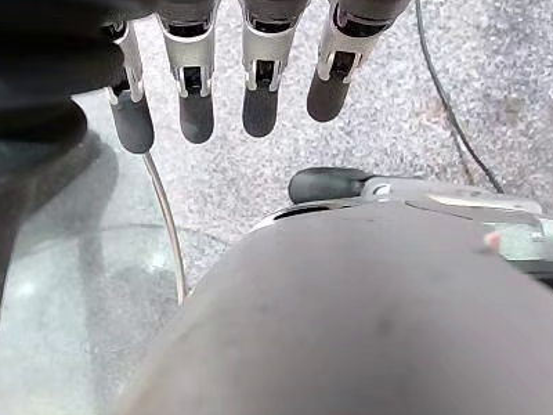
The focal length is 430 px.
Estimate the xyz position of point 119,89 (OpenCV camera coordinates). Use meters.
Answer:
(-0.046, -0.034, 0.125)

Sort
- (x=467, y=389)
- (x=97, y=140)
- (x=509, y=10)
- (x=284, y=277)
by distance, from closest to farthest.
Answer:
1. (x=467, y=389)
2. (x=284, y=277)
3. (x=509, y=10)
4. (x=97, y=140)

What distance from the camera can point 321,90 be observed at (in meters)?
0.162

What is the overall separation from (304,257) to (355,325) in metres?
0.043

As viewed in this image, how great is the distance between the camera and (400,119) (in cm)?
63.8

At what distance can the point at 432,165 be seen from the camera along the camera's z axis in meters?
0.637

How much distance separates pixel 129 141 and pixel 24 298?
72.0cm

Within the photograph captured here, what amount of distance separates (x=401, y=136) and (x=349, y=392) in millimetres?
574

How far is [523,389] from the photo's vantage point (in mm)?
103

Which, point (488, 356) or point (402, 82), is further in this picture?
point (402, 82)

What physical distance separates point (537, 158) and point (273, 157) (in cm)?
34.2

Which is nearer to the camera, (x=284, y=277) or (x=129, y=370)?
(x=284, y=277)

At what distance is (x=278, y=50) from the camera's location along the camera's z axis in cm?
13.8

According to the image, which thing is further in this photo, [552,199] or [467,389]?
[552,199]

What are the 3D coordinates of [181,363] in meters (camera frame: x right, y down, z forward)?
(-0.025, 0.042, 0.113)

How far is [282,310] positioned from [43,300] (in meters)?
0.734

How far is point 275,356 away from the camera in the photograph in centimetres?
11.2

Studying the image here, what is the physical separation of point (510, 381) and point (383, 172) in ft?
1.825

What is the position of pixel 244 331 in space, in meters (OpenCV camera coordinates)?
(-0.009, 0.035, 0.122)

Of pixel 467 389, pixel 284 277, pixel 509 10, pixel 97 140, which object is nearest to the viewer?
pixel 467 389

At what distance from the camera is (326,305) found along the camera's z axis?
0.133 metres

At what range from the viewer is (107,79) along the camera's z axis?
6.1 centimetres

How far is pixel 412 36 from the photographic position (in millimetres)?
631
